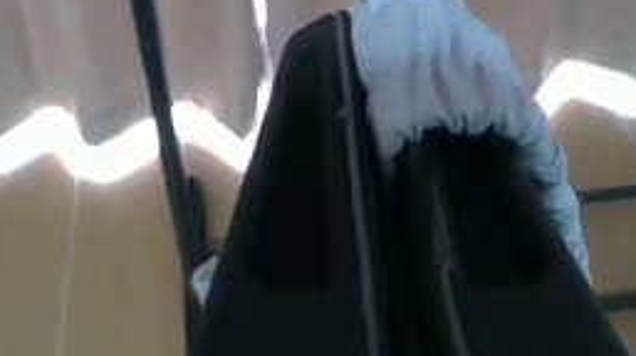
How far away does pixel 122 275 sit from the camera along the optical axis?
1.143 meters

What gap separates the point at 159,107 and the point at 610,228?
66.4 centimetres

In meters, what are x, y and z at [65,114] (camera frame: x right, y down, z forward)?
(-0.399, -0.100, 1.243)

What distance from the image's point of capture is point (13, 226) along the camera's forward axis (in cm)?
118.8

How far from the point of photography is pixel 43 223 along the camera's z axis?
3.905ft

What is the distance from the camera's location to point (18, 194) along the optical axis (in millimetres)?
1219

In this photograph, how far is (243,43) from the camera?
44.51 inches

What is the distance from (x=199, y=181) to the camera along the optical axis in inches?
46.97

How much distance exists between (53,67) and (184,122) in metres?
0.213

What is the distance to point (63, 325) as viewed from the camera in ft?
3.607

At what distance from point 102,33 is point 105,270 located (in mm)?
335

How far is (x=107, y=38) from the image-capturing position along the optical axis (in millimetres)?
1101

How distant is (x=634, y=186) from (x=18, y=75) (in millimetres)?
916

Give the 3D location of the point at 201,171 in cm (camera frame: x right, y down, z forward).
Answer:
(-17.8, -1.1, 121.1)

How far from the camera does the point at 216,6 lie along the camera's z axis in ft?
3.549

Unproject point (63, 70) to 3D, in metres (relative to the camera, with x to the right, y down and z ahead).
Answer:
(-0.378, -0.159, 1.159)
